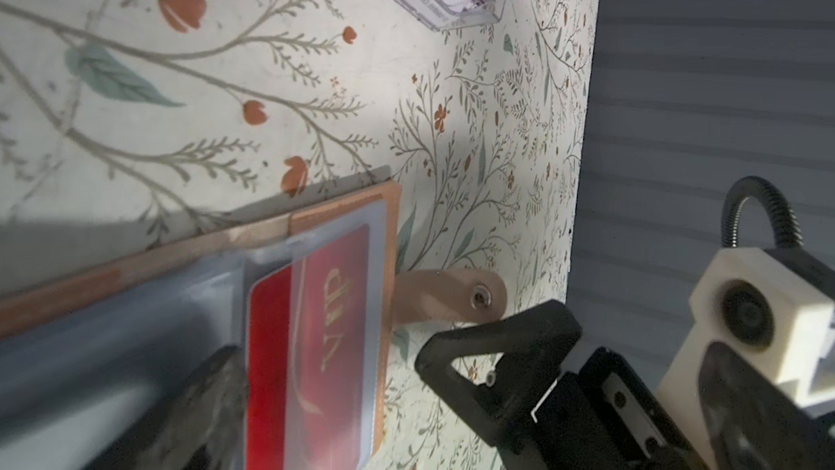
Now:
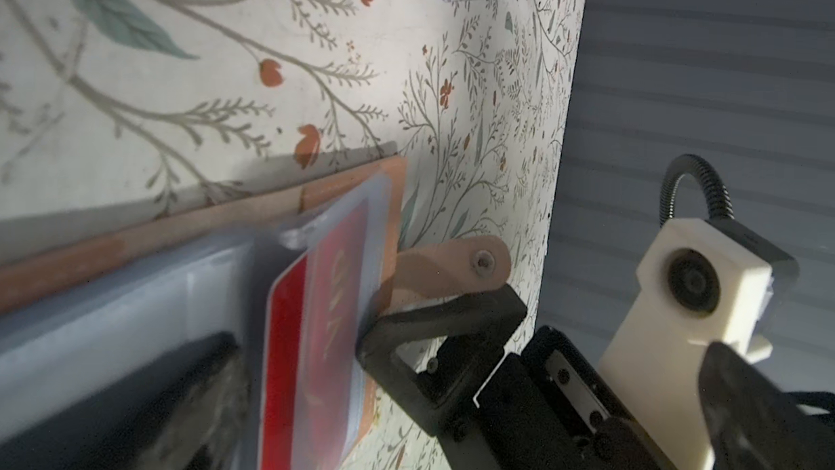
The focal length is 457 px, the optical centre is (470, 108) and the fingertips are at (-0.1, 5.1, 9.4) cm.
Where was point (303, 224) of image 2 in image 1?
[287, 249]
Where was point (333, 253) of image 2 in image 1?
[324, 274]
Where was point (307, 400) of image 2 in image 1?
[303, 409]
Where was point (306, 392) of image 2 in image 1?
[301, 401]
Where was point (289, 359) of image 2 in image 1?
[276, 370]
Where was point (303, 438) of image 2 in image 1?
[299, 446]
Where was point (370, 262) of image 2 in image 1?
[373, 282]
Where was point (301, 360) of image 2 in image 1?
[292, 371]
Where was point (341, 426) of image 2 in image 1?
[349, 438]
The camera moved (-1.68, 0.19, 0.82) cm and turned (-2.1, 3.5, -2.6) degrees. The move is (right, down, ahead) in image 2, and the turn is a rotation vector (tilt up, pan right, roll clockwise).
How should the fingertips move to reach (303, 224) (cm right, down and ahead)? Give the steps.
In image 1: (287, 249)
Lens distortion: small
Without the rotation = (287, 249) rotated by (2.1, -3.5, 2.6) degrees = (250, 225)
Parallax in x = 250 - 303 = -53 px
Pixels from centre = 250 - 470 = -220 px
Depth = (focal length * move right - pixels from centre * move ahead) / parallax = (457 * (-1.68) - (-220) * 0.82) / (-53) = (-767.76 - (-180.4)) / (-53) = -587.36 / (-53) = 11.1 cm
Right of the camera ≈ -4.0 cm
Down from the camera ≈ 2.6 cm
From the fingertips = (right, down, depth) - fingertips = (-4.0, 2.6, 11.1) - (-0.1, 5.1, 9.4) = (-3.9, -2.5, 1.7) cm
Between the fingers? no
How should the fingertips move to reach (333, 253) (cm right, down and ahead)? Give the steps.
In image 1: (324, 274)
Lens distortion: small
Without the rotation = (324, 274) rotated by (2.1, -3.5, 2.6) degrees = (287, 251)
Parallax in x = 287 - 333 = -46 px
Pixels from centre = 287 - 470 = -183 px
Depth = (focal length * move right - pixels from centre * move ahead) / parallax = (457 * (-1.68) - (-183) * 0.82) / (-46) = (-767.76 - (-150.06)) / (-46) = -617.7 / (-46) = 13.4 cm
Right of the camera ≈ -4.0 cm
Down from the camera ≈ 4.0 cm
From the fingertips = (right, down, depth) - fingertips = (-4.0, 4.0, 13.4) - (-0.1, 5.1, 9.4) = (-3.9, -1.1, 4.0) cm
Between the fingers? no
